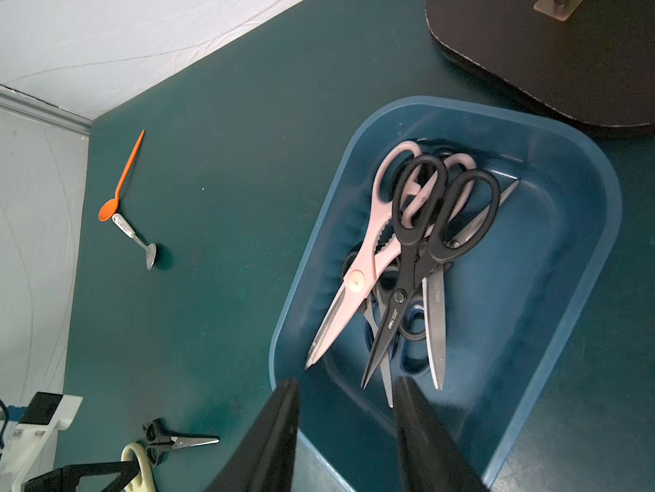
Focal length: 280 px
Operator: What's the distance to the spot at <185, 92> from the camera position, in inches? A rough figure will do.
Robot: 18
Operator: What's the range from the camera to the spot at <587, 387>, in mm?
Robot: 176
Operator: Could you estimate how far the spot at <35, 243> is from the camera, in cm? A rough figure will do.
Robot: 57
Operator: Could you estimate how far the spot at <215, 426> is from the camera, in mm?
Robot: 341
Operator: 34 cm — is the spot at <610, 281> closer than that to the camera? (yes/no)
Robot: Yes
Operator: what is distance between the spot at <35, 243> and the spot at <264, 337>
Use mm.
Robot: 578
